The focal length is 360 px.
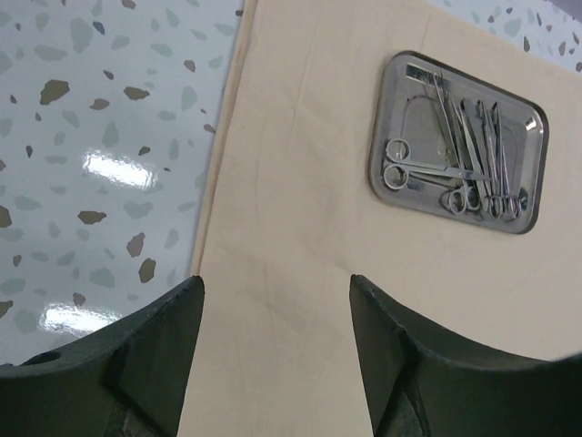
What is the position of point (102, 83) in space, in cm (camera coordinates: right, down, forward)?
(-15.7, -11.1, 28.3)

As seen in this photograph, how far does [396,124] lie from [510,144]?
0.169 meters

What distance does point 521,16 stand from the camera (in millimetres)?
445

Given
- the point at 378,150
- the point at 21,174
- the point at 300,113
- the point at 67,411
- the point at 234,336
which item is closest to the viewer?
the point at 67,411

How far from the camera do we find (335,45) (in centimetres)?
35.4

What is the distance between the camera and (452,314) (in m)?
0.402

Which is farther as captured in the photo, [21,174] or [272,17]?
[272,17]

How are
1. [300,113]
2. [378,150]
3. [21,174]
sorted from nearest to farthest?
[21,174] < [300,113] < [378,150]

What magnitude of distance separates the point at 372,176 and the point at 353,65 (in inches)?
4.54

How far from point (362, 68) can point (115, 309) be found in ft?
1.064

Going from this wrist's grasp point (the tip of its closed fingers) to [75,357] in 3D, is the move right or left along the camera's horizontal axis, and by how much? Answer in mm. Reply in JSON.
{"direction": "left", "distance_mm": 36}

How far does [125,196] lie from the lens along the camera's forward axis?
28.8 centimetres

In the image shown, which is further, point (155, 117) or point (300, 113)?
point (300, 113)

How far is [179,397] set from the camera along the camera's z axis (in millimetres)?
115

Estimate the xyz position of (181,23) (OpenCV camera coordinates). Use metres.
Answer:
(-0.100, -0.172, 0.304)

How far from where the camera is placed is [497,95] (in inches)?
16.82

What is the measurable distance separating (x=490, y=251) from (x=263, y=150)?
298 millimetres

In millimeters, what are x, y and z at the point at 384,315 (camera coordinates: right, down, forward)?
(24, 26, 98)

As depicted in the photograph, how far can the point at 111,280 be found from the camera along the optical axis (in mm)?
284

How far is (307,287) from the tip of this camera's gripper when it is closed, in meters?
0.199

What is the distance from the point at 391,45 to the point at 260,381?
36.5 cm

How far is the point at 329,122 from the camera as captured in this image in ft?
1.153

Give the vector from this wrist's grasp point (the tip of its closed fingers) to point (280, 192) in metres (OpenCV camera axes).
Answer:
(-0.007, -0.051, 0.185)

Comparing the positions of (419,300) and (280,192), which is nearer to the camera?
(280,192)

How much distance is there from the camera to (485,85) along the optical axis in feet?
1.378

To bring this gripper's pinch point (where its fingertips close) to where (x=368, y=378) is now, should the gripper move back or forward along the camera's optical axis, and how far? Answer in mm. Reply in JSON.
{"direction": "back", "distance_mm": 32}

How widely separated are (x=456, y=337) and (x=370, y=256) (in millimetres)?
285
